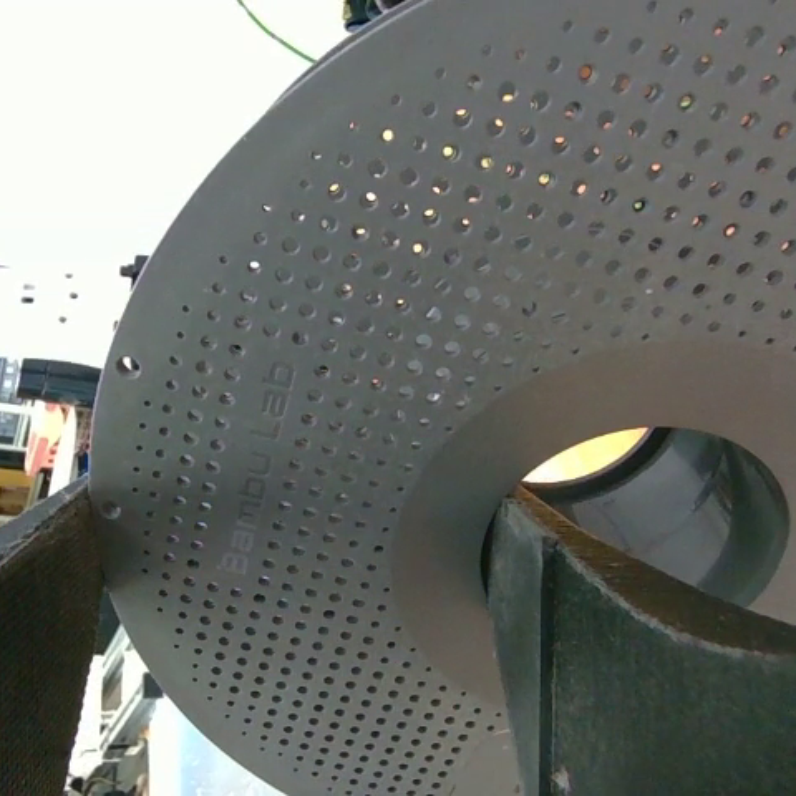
Prompt: Camera view: the grey perforated spool left or right of the gripper?
1: right
2: left
Response: 1

Prompt: Depth reading at the grey perforated spool?
1: 10.0 centimetres
2: 46.8 centimetres
3: 4.6 centimetres
4: 21.6 centimetres
Response: 1

